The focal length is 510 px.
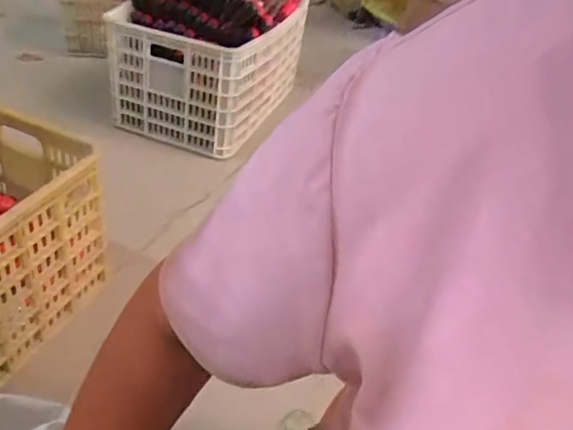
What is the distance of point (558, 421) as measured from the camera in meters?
0.186

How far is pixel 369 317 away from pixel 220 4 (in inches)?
57.11

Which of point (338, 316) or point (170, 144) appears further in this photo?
point (170, 144)

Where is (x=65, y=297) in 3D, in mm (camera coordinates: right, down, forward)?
(-439, 163, 974)

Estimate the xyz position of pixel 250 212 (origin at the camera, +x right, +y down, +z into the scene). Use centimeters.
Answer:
(-1.8, -0.1, 24.8)

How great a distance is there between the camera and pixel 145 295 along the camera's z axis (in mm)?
371

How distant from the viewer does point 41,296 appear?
906 millimetres

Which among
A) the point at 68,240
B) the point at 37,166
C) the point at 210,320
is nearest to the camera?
the point at 210,320

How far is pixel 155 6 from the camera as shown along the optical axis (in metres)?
1.501

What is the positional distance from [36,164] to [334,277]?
964 mm

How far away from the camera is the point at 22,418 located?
51.8 centimetres

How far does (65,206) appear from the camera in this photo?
2.893 ft

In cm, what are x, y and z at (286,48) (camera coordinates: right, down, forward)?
(-0.5, -53.7, 169.5)

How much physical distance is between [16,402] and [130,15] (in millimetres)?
1215

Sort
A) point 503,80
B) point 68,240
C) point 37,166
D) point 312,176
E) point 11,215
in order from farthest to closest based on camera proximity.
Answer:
point 37,166 → point 68,240 → point 11,215 → point 312,176 → point 503,80

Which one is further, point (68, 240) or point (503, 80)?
point (68, 240)

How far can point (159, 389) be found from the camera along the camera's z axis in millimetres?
390

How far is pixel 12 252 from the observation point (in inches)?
30.97

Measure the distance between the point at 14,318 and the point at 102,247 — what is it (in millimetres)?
228

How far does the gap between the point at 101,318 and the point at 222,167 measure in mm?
720

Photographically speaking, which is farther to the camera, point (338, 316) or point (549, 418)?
point (338, 316)

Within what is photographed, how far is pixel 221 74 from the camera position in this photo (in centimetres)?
139.4

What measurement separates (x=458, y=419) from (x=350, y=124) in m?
0.119
